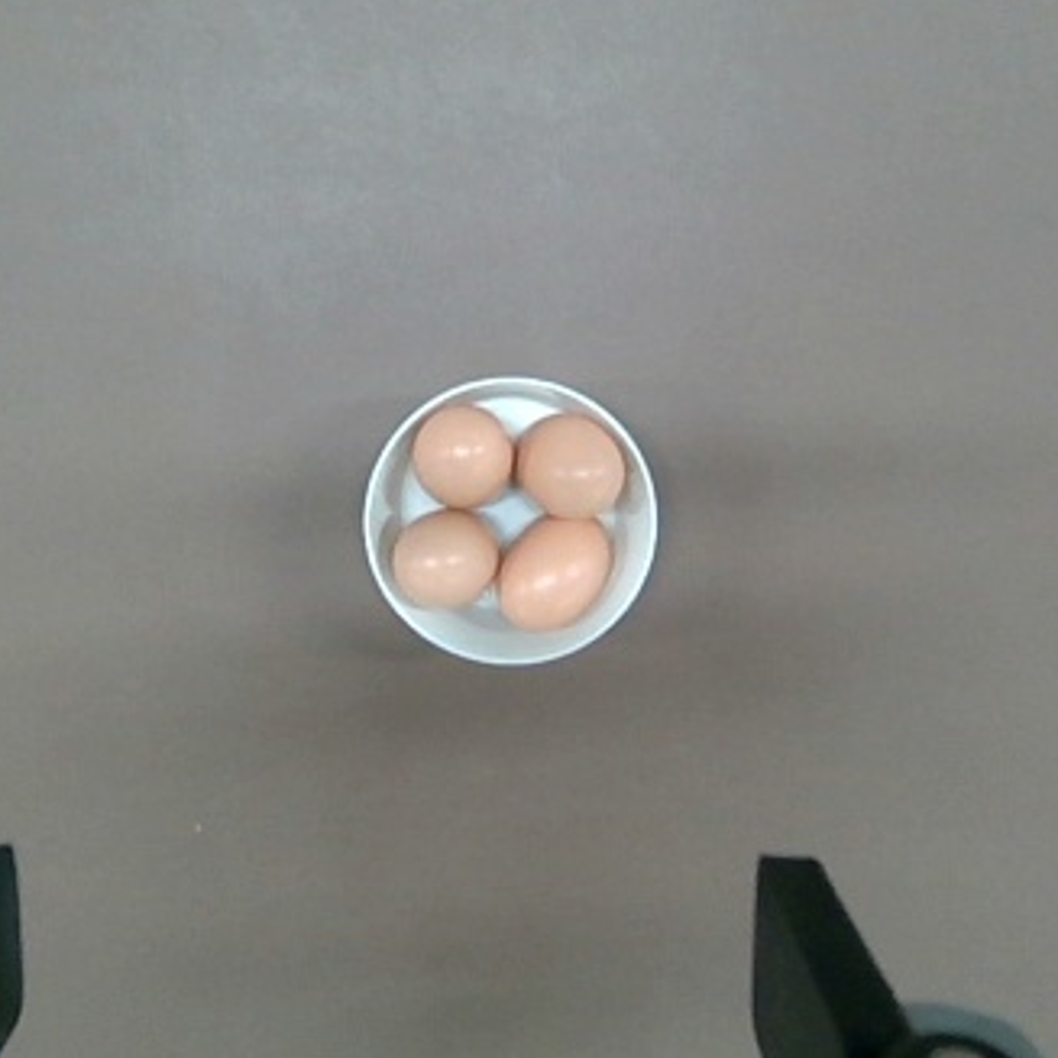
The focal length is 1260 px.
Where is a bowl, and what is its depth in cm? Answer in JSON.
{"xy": [477, 632], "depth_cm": 52.9}
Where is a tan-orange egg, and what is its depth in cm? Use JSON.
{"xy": [448, 551], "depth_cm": 51.0}
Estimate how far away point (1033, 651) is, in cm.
56.9
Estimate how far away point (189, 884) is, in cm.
58.2
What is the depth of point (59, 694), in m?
0.570
